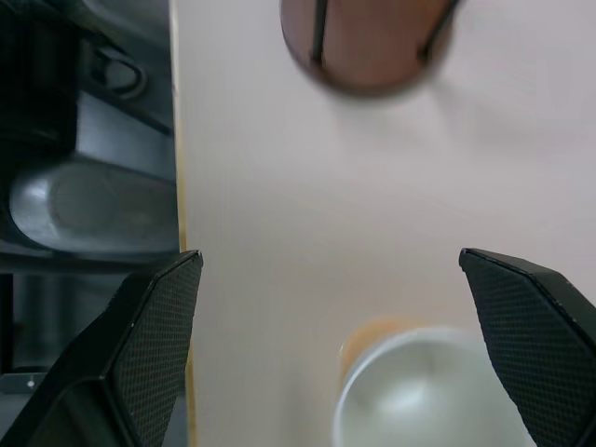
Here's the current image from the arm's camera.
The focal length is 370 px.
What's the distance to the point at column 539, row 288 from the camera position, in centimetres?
7.2
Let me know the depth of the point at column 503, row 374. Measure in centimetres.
8.4
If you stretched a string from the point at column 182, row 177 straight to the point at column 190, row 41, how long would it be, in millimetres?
86
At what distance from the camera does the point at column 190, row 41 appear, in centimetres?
22.8
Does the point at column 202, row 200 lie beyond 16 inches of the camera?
no
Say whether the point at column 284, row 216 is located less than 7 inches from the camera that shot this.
no
